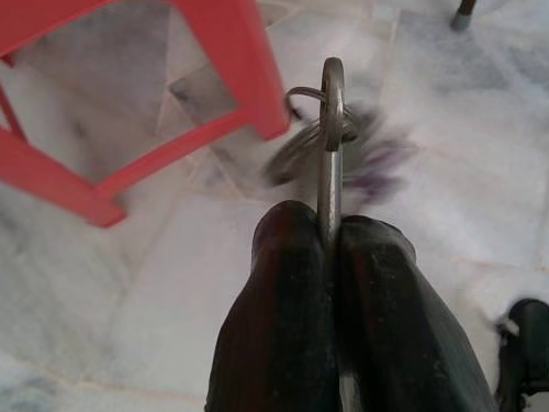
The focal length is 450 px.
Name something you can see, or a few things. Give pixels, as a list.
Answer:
- keys (331, 124)

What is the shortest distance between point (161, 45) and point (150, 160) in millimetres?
231

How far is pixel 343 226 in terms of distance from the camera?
85mm

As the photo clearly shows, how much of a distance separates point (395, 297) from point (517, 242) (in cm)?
67.3

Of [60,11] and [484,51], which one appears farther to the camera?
[484,51]

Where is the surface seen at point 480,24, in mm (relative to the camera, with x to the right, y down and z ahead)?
(325, -286, 683)

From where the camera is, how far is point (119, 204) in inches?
25.11

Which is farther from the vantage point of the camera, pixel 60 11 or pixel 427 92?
pixel 427 92

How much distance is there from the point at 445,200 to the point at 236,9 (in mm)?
436

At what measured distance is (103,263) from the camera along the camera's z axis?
66.0 cm

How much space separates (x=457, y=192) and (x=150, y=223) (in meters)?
0.455

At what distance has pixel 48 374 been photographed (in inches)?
25.57

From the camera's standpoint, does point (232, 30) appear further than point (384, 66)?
No

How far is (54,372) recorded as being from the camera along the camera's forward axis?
64.9cm

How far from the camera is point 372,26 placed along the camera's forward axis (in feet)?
2.247

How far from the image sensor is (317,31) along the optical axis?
2.258 ft

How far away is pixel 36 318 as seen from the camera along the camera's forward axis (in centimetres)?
65.8

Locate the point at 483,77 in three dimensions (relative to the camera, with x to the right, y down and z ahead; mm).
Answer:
(324, -200, 674)
